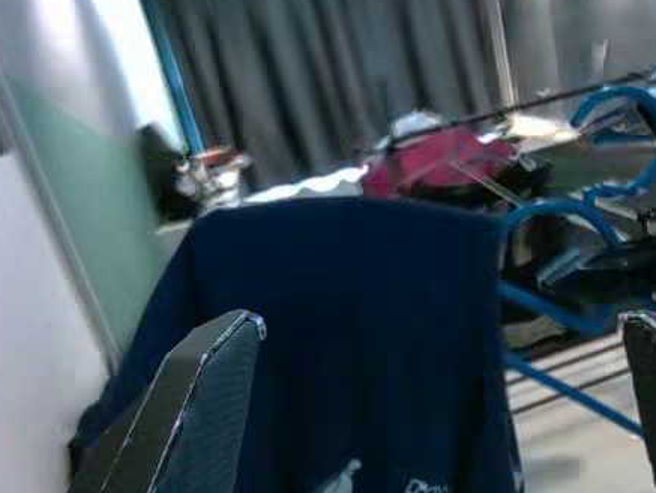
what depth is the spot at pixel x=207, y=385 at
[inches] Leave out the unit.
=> 3.3
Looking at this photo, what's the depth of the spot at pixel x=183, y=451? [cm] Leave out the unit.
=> 7.6
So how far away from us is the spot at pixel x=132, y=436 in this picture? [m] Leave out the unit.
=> 0.078
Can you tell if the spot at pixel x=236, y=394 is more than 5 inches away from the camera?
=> No.
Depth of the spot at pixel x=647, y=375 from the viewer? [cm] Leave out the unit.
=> 9.5
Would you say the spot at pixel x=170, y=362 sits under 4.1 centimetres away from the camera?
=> No.
